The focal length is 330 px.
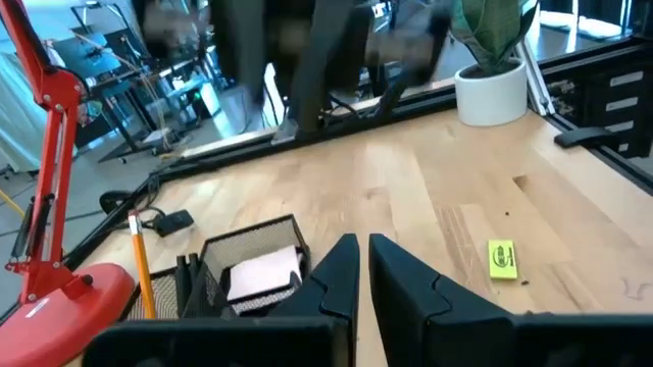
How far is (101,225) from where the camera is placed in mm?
564

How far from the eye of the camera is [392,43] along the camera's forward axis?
0.208m

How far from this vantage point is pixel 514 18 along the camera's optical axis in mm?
407

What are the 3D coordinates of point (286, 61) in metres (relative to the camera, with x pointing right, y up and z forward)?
(-0.023, 0.068, 0.179)

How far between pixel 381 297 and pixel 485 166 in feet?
1.212

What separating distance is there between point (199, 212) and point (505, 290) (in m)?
0.446

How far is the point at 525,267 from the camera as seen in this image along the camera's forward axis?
0.890ft

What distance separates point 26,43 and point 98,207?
3326 millimetres

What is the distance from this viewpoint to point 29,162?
15.459 feet

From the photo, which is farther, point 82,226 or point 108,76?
point 108,76

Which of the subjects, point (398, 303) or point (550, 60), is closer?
point (398, 303)

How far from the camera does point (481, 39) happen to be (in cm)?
43.9

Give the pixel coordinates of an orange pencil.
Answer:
[140, 267]

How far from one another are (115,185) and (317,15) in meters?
4.031

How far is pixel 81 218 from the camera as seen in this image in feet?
9.871

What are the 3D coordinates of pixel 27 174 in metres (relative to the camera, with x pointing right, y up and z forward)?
(-4.385, 0.187, 4.750)

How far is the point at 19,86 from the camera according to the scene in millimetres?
4343
